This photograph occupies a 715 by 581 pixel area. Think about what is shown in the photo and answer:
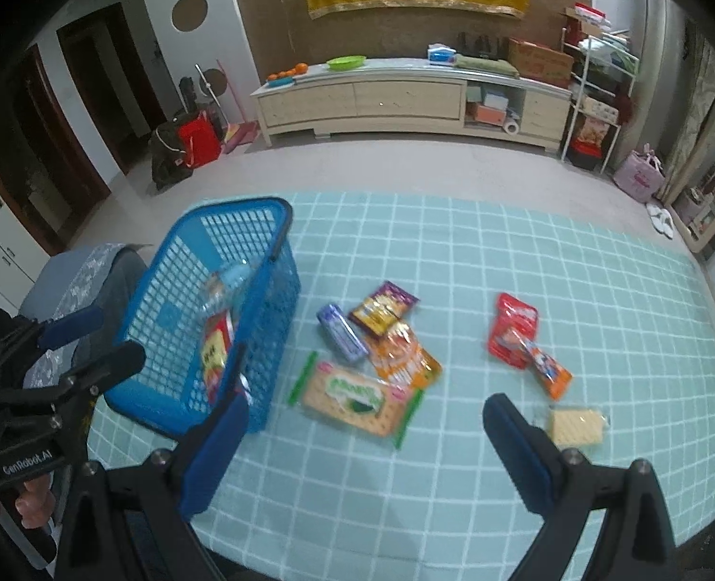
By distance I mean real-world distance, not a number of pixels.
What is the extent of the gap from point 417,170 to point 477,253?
0.957 metres

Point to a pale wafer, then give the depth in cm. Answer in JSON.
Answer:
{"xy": [576, 424], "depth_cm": 22.0}

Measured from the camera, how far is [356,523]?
0.216m

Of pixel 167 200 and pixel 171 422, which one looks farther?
pixel 167 200

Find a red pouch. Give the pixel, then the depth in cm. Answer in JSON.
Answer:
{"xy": [512, 329], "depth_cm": 29.0}

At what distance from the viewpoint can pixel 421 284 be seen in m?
0.363

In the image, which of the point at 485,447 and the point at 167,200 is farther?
the point at 167,200

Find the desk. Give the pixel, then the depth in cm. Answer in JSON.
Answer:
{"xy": [506, 254], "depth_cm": 37.3}

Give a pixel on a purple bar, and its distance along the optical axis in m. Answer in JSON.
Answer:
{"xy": [342, 331], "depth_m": 0.321}

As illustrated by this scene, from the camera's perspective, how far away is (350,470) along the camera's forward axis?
0.250m

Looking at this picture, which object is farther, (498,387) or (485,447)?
(498,387)

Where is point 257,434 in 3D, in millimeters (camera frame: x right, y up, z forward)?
(-112, -156, 281)

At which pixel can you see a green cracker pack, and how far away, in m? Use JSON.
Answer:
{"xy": [358, 397], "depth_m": 0.279}

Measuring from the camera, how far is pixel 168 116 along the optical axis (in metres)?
2.198

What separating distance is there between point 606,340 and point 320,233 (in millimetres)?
440

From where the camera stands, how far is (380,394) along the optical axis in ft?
0.914

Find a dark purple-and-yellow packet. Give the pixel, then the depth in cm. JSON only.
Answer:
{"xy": [383, 307], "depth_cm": 33.9}

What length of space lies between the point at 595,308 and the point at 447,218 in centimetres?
26.0

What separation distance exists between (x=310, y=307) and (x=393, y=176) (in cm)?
100.2

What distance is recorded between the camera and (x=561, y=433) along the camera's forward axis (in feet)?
0.719

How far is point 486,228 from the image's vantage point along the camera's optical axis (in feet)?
1.324

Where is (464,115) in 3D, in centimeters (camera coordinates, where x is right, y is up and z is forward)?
(52.4, 89.7, 121.5)

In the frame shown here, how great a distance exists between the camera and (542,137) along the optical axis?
1173 mm
